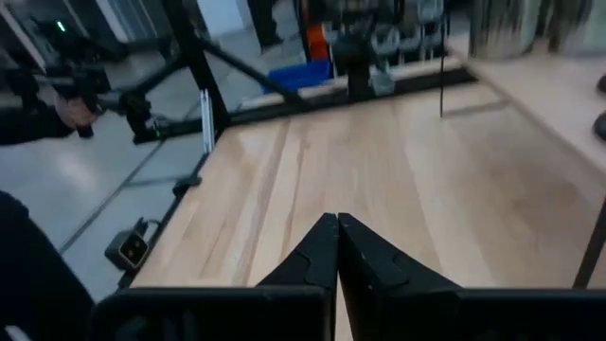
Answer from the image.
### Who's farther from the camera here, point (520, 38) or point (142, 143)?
point (142, 143)

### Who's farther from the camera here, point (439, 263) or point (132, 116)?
point (132, 116)

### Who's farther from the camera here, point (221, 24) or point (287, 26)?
point (221, 24)

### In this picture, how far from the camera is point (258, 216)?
49.4 cm

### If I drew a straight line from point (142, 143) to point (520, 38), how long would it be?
89.3 cm

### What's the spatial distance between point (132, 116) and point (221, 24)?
418.0 cm

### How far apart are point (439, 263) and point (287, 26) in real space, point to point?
263.8 cm

